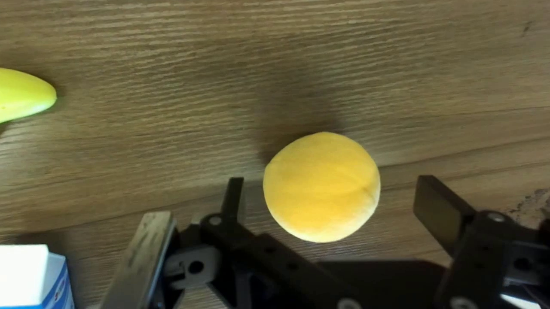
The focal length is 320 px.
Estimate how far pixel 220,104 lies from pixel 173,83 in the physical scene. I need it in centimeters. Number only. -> 3.0
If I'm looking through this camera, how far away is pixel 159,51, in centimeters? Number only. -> 17.7
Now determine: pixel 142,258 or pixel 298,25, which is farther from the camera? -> pixel 298,25
